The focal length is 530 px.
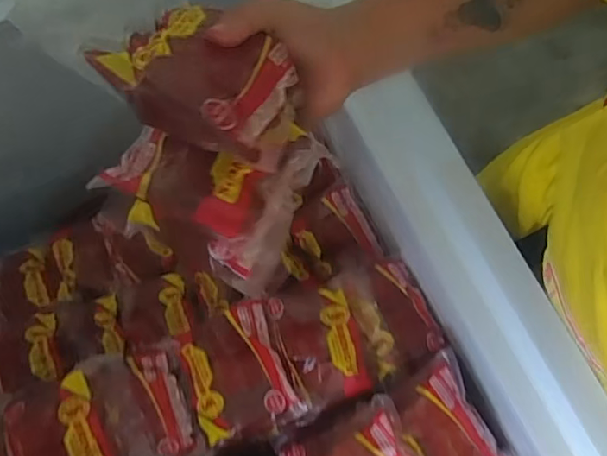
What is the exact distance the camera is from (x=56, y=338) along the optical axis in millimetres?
715

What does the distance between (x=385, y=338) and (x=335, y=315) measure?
60mm

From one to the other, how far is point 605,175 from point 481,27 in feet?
0.642

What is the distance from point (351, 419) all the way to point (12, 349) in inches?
17.88

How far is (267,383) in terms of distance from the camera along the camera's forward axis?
0.527m

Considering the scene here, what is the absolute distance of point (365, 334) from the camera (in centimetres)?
56.6

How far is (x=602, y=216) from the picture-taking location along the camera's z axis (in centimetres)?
24.8

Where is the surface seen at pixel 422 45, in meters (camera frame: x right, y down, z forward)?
(0.091, -0.134, 0.402)

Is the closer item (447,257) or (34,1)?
(447,257)

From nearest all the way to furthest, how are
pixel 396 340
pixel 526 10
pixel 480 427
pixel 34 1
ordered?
pixel 526 10 < pixel 480 427 < pixel 396 340 < pixel 34 1

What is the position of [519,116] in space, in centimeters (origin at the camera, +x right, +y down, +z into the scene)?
(65.8, -33.3, 157.6)

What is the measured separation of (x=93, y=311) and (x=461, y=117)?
4.015ft

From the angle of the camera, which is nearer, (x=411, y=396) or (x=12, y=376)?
(x=411, y=396)

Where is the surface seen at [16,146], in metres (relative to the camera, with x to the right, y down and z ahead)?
(-0.399, -0.109, 0.817)

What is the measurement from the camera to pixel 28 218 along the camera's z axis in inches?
37.01

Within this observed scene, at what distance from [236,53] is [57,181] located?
0.642 meters

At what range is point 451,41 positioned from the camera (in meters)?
0.402

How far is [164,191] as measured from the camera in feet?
1.232

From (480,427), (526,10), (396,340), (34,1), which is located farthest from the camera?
(34,1)

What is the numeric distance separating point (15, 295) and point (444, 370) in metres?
0.600

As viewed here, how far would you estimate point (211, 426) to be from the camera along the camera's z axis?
1.714ft

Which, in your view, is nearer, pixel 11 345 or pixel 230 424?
pixel 230 424

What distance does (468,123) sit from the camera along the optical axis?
1.606m
